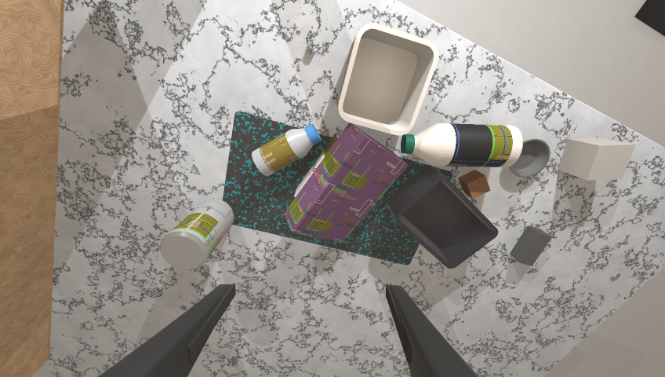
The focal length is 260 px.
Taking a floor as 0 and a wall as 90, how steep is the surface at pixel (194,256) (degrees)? 0
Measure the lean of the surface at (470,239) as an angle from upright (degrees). 0
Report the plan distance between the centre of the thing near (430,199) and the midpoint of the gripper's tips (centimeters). 24.4
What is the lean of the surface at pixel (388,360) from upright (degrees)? 90
